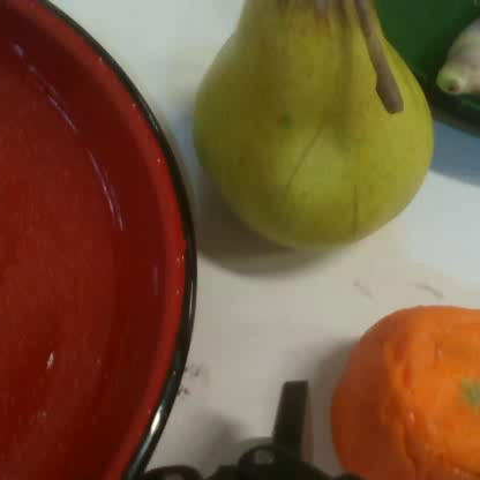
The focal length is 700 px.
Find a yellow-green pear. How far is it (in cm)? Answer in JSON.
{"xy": [309, 127], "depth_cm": 19.4}
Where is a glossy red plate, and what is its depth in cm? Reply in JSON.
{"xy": [55, 289], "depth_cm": 22.2}
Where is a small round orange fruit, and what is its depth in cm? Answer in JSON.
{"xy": [442, 405], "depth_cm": 18.6}
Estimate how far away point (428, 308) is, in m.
0.202
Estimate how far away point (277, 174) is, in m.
0.203
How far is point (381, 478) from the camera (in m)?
0.196
